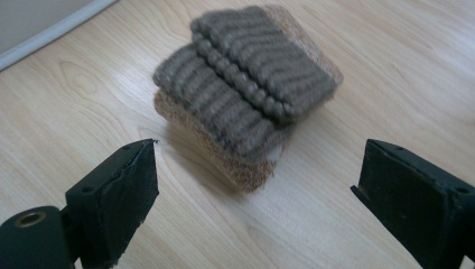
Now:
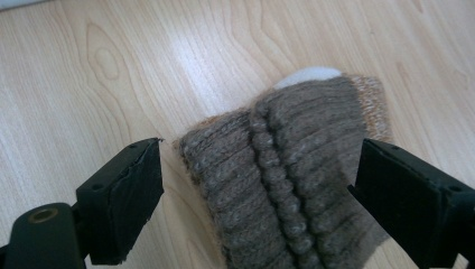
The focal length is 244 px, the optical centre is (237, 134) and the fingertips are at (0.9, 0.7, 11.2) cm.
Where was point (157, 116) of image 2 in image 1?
[137, 104]
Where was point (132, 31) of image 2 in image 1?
[96, 56]
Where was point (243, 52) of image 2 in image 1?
[184, 39]
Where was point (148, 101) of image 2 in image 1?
[127, 97]
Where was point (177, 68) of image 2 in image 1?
[140, 68]
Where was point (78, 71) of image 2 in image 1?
[65, 96]
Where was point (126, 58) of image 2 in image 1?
[98, 75]
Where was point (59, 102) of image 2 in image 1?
[58, 123]
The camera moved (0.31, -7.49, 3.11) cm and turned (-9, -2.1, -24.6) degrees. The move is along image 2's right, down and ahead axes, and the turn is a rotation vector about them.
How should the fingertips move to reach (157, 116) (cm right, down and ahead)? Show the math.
Same point in image 1: (137, 104)
Lens distortion: small
Corrected for the turn = (137, 104) rotated by (9, 2.1, 24.6) degrees = (173, 27)
Disparity in y = 27 - 116 = -89 px
Pixels from centre = 27 - 134 = -107 px
Depth = (focal length * move down - pixels from centre * move ahead) / disparity = (244 * (-7.49) - (-107) * 3.11) / (-89) = (-1827.56 - (-332.77)) / (-89) = -1494.79 / (-89) = 16.8 cm
Right of the camera = (x - centre x) * depth / focal length = (157 - 237) * 16.8 / 244 = -5.5 cm
Down from the camera = (y - centre y) * depth / focal length = (116 - 134) * 16.8 / 244 = -1.2 cm
Offset = (right, down, depth) - fingertips = (-5.5, -1.2, 16.8) - (0.9, 0.7, 11.2) = (-6.4, -1.9, 5.6) cm
Between the fingers? no
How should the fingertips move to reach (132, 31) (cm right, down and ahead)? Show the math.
Same point in image 1: (96, 56)
Lens distortion: small
Corrected for the turn = (96, 56) rotated by (9, 2.1, 24.6) degrees = (152, -41)
Disparity in y = -41 - 31 = -72 px
Pixels from centre = -41 - 134 = -175 px
Depth = (focal length * move down - pixels from centre * move ahead) / disparity = (244 * (-7.49) - (-175) * 3.11) / (-72) = (-1827.56 - (-544.25)) / (-72) = -1283.31 / (-72) = 17.8 cm
Right of the camera = (x - centre x) * depth / focal length = (132 - 237) * 17.8 / 244 = -7.7 cm
Down from the camera = (y - centre y) * depth / focal length = (31 - 134) * 17.8 / 244 = -7.5 cm
Offset = (right, down, depth) - fingertips = (-7.7, -7.5, 17.8) - (0.9, 0.7, 11.2) = (-8.6, -8.2, 6.6) cm
Between the fingers? no
